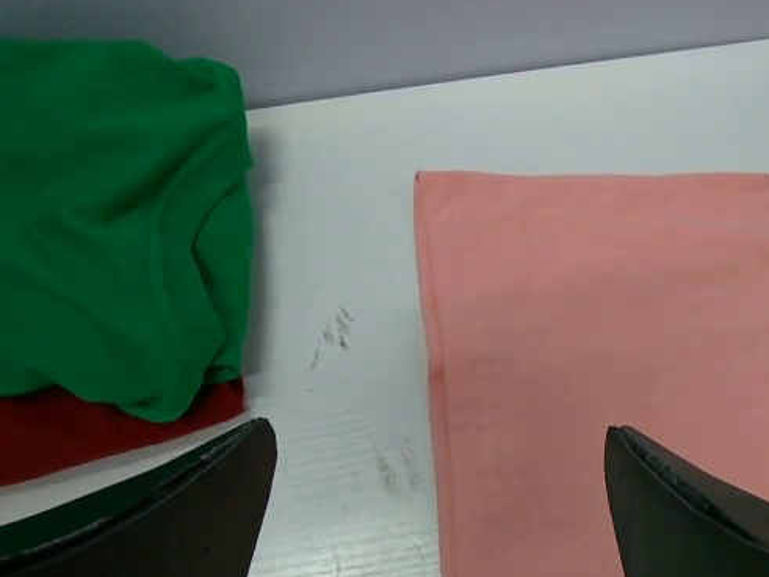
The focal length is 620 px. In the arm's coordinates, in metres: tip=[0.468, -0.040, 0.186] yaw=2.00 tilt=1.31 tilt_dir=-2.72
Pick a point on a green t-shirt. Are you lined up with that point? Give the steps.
Green t-shirt: pixel (110, 226)
Going straight down, the gripper lands at: (443, 543)
Offset right in the image: about -0.162 m
Offset up in the image: about 0.131 m
Image right, in the arm's axes = (cos(yaw), sin(yaw)) = (cos(2.00), sin(2.00)) = (-0.416, 0.909)
Image up, in the arm's axes = (-sin(yaw), cos(yaw)) = (-0.909, -0.416)
Move = offset right * image right + offset up * image up = -0.162 * (-0.416, 0.909) + 0.131 * (-0.909, -0.416) = (-0.052, -0.202) m
New position = tip + move = (0.468, -0.040) + (-0.052, -0.202) = (0.416, -0.242) m
Length of the move = sqrt((-0.052)^2 + (-0.202)^2) = 0.209 m
Lined up (within 0.02 m)? 0.209 >= 0.02, so no
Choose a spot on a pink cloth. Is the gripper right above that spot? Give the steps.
Pink cloth: pixel (761, 320)
Going straight down, the gripper lands at: (443, 543)
Offset right in the image: about 0.183 m
Offset up in the image: about 0.128 m
Image right, in the arm's axes = (cos(yaw), sin(yaw)) = (cos(2.00), sin(2.00)) = (-0.416, 0.909)
Image up, in the arm's axes = (-sin(yaw), cos(yaw)) = (-0.909, -0.416)
Move = offset right * image right + offset up * image up = 0.183 * (-0.416, 0.909) + 0.128 * (-0.909, -0.416) = (-0.192, 0.113) m
New position = tip + move = (0.468, -0.040) + (-0.192, 0.113) = (0.276, 0.073) m
Length of the move = sqrt((-0.192)^2 + 0.113^2) = 0.223 m
Lined up (within 0.02 m)? 0.223 >= 0.02, so no
